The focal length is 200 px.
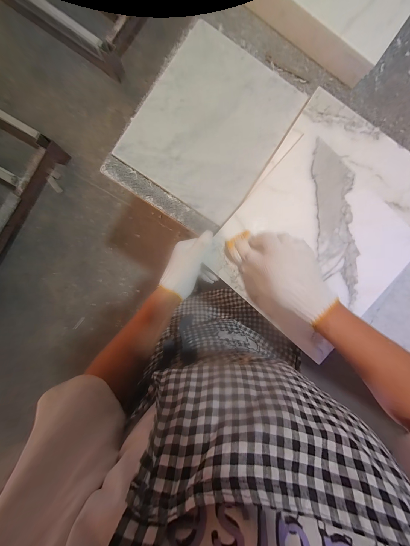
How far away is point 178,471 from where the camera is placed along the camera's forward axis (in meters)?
0.136

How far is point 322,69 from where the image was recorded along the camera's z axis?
38.8 centimetres

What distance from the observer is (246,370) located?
0.219m

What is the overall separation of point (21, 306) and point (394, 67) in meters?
1.648

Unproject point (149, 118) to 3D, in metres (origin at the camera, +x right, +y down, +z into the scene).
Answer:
(-0.102, -0.286, 0.362)

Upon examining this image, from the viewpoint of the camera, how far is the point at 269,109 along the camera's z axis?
37.4cm

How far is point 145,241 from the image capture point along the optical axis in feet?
3.952

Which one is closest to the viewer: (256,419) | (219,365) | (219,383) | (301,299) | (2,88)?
(256,419)

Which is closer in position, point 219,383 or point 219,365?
point 219,383

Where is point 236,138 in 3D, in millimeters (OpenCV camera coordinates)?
(60, -259, 376)

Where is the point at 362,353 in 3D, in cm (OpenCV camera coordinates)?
(20.1, 10.3, 25.0)

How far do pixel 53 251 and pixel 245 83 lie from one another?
1195 millimetres

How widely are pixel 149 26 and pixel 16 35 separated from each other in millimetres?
729

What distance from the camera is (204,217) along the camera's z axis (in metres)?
0.384

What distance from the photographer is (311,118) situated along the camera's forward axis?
358mm

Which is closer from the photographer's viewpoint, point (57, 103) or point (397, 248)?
point (397, 248)

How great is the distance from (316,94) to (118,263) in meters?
1.076

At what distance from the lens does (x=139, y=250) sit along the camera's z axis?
1186 mm

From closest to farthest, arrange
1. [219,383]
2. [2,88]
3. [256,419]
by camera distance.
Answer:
1. [256,419]
2. [219,383]
3. [2,88]

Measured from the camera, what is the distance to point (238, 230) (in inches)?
13.71

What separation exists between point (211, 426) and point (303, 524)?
0.078 metres

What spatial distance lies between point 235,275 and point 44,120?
1303 mm

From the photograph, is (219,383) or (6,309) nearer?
(219,383)
